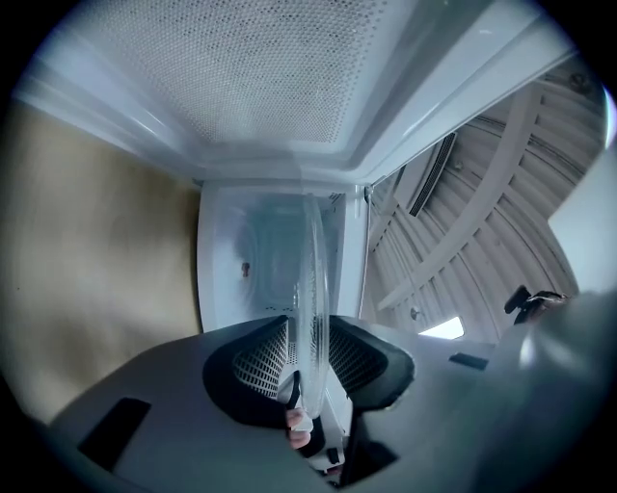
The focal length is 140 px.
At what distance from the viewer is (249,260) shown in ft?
1.063

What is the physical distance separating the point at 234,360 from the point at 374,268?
3.955 m

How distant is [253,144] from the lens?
10.9 cm

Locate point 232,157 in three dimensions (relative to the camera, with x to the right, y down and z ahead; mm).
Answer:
(-79, -89, 124)

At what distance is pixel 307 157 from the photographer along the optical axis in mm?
128

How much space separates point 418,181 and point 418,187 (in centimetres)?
9.1

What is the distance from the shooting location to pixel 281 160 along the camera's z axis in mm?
133

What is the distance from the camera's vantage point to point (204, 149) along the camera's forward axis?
0.104 m

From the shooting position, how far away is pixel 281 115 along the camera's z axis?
0.254 feet

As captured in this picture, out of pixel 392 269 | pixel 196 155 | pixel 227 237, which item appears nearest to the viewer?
pixel 196 155

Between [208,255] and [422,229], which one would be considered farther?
[422,229]

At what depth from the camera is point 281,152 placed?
12.2 centimetres

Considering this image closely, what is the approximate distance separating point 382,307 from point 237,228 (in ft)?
10.747

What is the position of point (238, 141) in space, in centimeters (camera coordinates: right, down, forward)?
(-6.2, -8.9, 10.1)

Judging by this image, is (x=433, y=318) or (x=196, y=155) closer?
(x=196, y=155)

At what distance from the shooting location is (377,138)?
0.271ft

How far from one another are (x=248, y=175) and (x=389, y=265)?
11.543 ft
